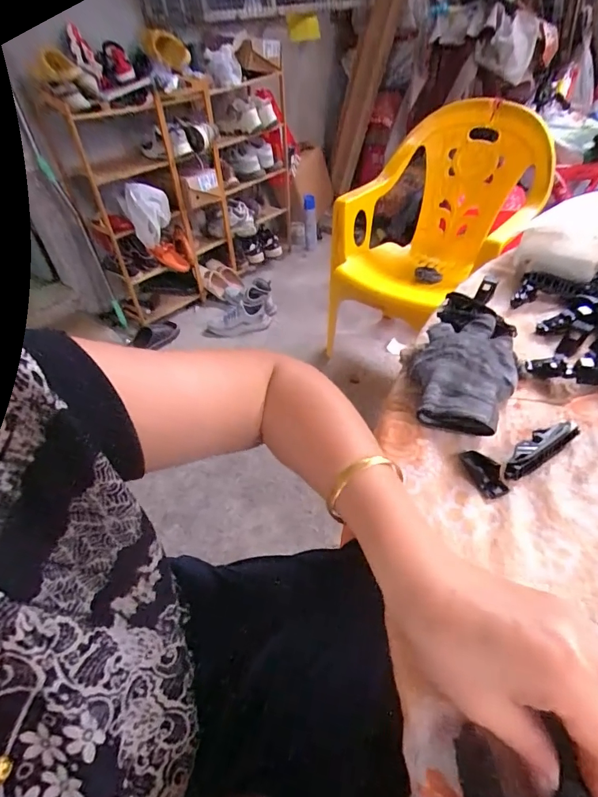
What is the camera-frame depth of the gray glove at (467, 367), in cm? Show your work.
Opposite edges: (481, 314), (481, 436)
True size across the line of sight ≈ 11.7 cm
Size in the image = 436 - 314 = 122 px
Focal length ≈ 410 px
Depth = focal length · true size / size in the image = 410 · 11.7 / 122 = 39.3 cm
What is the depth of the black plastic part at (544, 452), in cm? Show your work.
Opposite edges: (504, 478), (574, 423)
True size across the line of sight ≈ 7.1 cm
Size in the image = √((574 - 504)² + (478 - 423)²) = 89 px
Depth = focal length · true size / size in the image = 410 · 7.1 / 89 = 32.7 cm
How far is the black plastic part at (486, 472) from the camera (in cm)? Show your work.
Opposite edges: (471, 450), (495, 499)
True size across the line of sight ≈ 4.2 cm
Size in the image = √((495 - 471)² + (499 - 450)²) = 55 px
Depth = focal length · true size / size in the image = 410 · 4.2 / 55 = 31.3 cm
